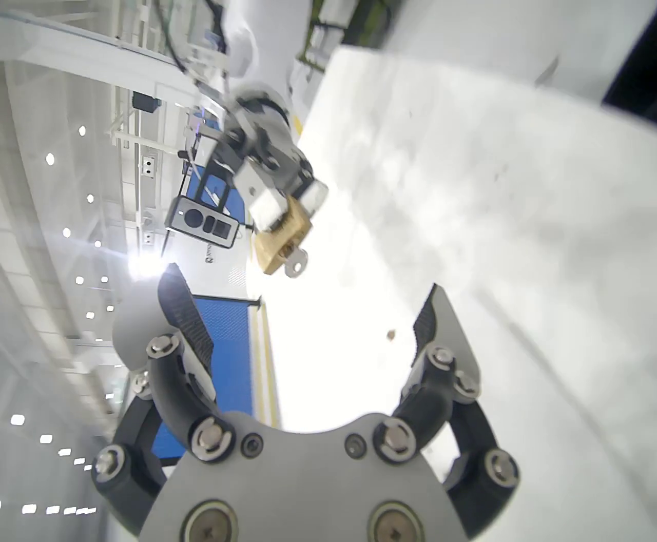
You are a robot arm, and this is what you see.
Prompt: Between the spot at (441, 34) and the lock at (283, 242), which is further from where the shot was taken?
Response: The spot at (441, 34)

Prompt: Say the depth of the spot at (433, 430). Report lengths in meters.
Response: 0.065 m

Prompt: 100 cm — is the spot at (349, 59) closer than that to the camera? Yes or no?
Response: Yes

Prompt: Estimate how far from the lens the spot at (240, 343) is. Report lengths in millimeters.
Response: 2392 mm

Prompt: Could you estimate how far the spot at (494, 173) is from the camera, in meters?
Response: 0.196 m

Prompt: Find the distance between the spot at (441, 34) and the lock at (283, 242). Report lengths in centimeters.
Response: 156.6 cm

